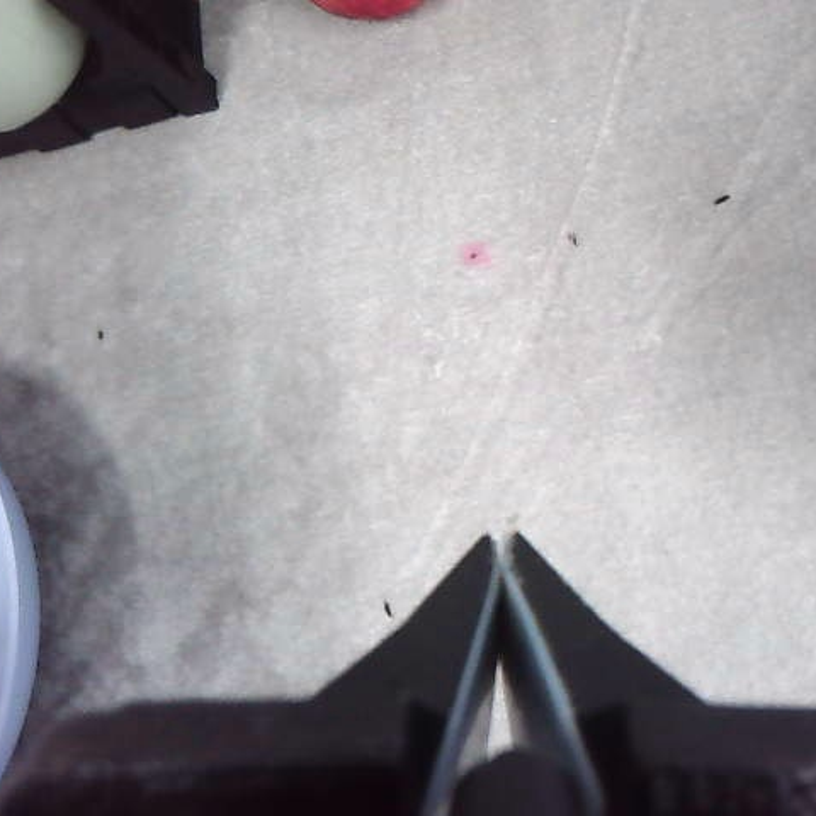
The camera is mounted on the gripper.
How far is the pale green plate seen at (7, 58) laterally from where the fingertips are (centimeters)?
15.8 centimeters left.
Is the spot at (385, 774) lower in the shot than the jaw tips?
Yes.
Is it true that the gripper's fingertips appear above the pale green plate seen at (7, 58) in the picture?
No.
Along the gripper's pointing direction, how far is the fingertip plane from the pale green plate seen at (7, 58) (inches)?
Approx. 6.0 inches.
